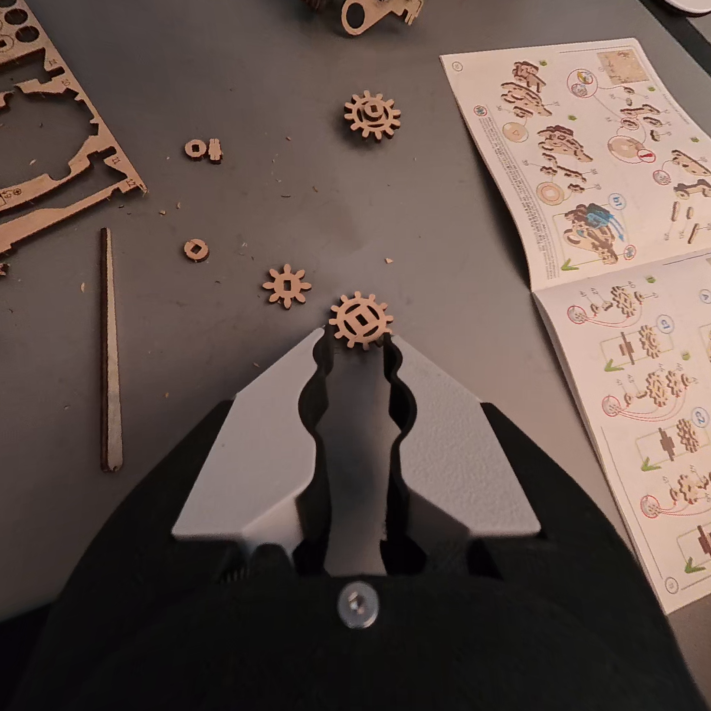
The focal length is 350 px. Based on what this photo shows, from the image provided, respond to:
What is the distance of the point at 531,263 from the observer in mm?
175

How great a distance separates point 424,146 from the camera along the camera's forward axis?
191 mm

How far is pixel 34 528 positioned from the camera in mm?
131

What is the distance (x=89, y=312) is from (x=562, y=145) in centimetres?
25.4

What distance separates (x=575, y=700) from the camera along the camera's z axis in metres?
0.040

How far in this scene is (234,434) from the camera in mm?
85

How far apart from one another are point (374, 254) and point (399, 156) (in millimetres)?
60

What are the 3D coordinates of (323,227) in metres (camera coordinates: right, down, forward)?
(-0.015, -0.063, 0.173)

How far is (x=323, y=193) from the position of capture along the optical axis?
178 mm

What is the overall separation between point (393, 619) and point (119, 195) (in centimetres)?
19.7

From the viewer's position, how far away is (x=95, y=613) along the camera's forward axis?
0.175 ft

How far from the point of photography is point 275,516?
0.066 m

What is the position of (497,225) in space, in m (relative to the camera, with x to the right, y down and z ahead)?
(0.076, -0.069, 0.185)

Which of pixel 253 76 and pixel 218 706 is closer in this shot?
pixel 218 706

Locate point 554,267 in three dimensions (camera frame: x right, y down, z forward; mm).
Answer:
(102, -45, 177)

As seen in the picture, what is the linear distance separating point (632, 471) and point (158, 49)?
31.6 cm

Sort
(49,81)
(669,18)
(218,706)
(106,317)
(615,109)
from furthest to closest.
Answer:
(669,18)
(615,109)
(49,81)
(106,317)
(218,706)

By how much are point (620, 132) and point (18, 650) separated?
35.2 centimetres

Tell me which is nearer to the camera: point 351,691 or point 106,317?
point 351,691

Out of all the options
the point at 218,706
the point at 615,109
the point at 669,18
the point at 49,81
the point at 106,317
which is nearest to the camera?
the point at 218,706

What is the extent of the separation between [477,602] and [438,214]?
6.86 inches

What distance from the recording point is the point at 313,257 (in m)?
0.169

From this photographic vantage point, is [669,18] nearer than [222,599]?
No
